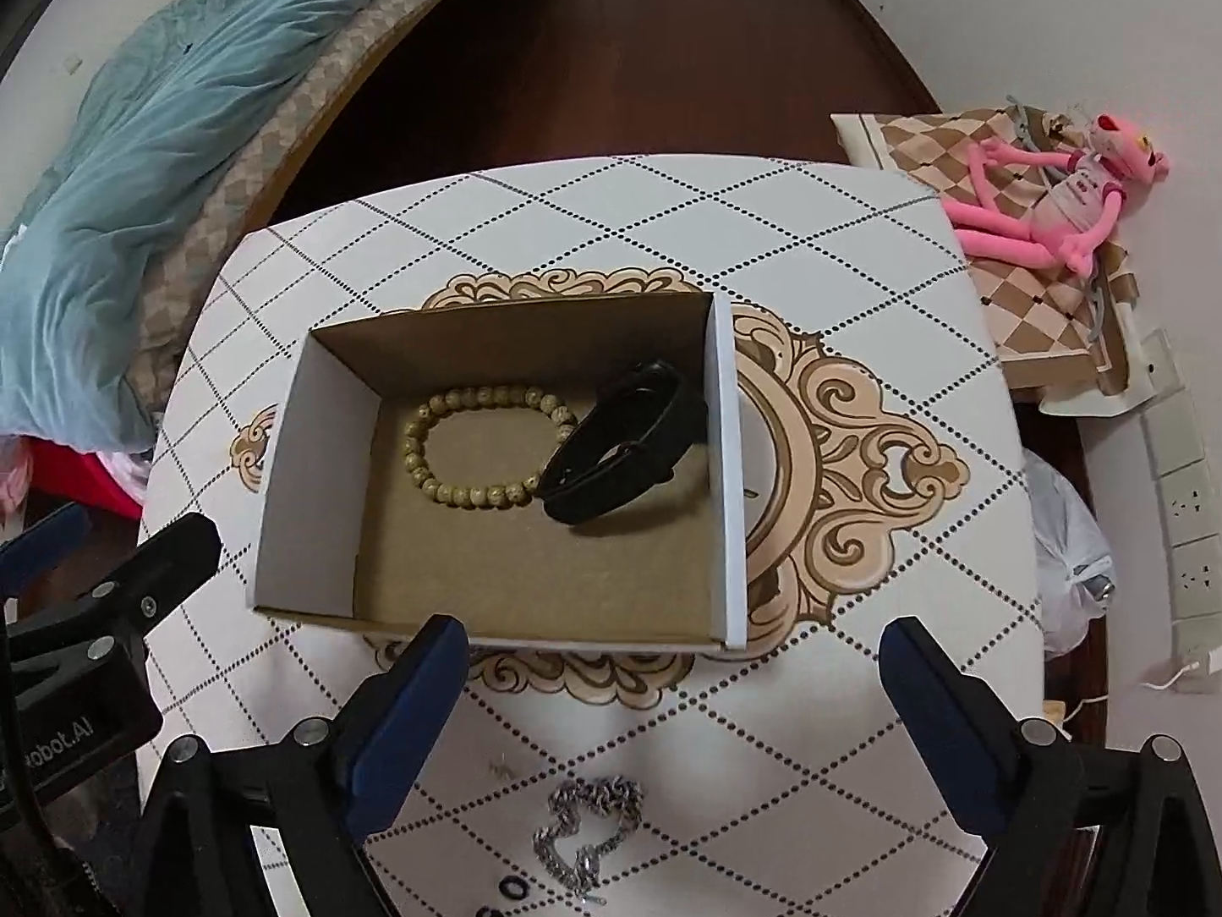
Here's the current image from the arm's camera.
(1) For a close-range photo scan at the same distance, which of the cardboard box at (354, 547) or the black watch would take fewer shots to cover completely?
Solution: the black watch
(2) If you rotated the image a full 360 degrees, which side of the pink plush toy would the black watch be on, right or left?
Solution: left
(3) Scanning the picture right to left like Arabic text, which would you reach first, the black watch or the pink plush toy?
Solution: the pink plush toy
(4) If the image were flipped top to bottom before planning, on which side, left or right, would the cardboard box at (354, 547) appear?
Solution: left
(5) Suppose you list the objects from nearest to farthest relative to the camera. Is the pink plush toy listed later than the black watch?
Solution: yes
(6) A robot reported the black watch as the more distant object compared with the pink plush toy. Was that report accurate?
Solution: no
